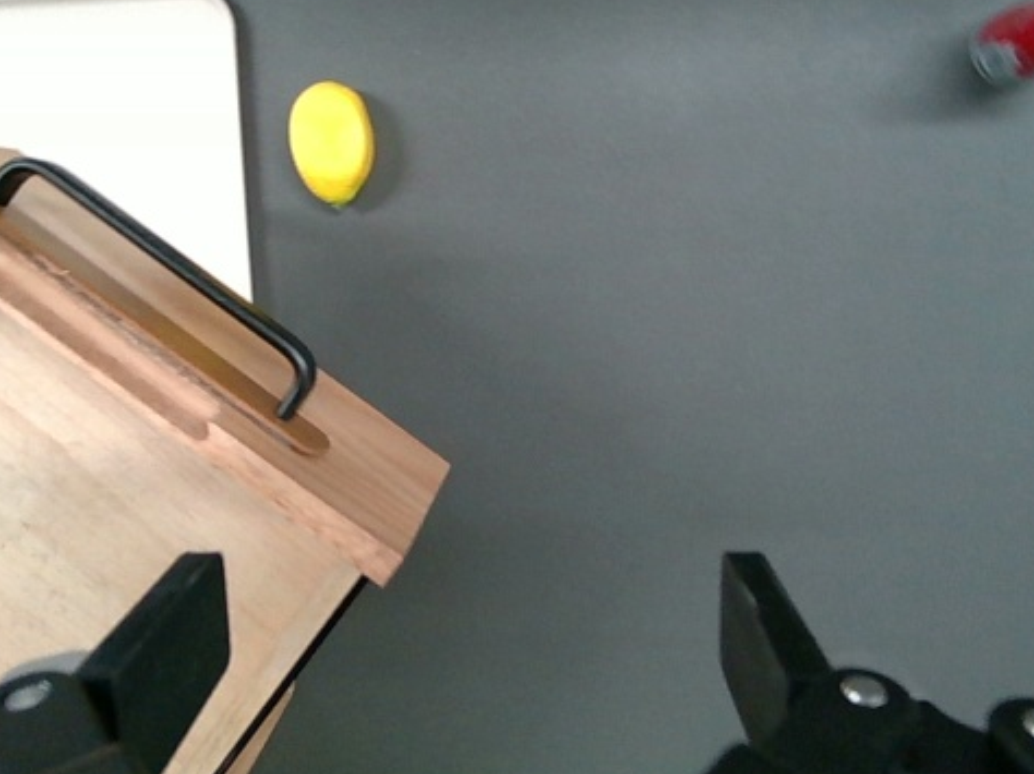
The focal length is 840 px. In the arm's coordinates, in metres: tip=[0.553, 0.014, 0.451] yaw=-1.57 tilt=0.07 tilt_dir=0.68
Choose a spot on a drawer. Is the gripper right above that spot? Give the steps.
Drawer: pixel (5, 498)
Spot straight below the gripper: (537, 305)
Offset right in the image ≈ -0.224 m
Offset up in the image ≈ -0.051 m
Image right, in the arm's axes = (cos(yaw), sin(yaw)) = (cos(-1.57), sin(-1.57)) = (0.001, -1.000)
Image up, in the arm's axes = (-sin(yaw), cos(yaw)) = (1.000, 0.001)
Move = offset right * image right + offset up * image up = -0.224 * (0.001, -1.000) + (-0.051) * (1.000, 0.001) = (-0.051, 0.224) m
Target = tip + move = (0.553, 0.014) + (-0.051, 0.224) = (0.502, 0.238) m
Distance to move = sqrt((-0.051)^2 + 0.224^2) = 0.230 m
Lined up (within 0.02 m)? 0.230 >= 0.02, so no
